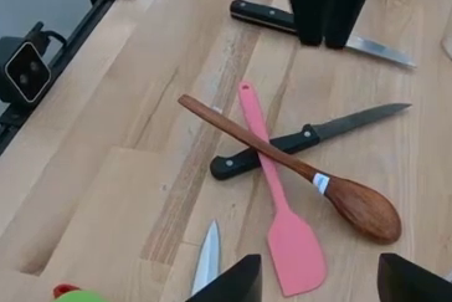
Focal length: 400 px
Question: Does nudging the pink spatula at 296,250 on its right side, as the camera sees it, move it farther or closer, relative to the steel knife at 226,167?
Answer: closer

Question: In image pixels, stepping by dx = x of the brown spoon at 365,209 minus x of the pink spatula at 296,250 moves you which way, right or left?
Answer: right

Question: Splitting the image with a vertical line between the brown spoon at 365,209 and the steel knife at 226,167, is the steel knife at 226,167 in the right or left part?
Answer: left

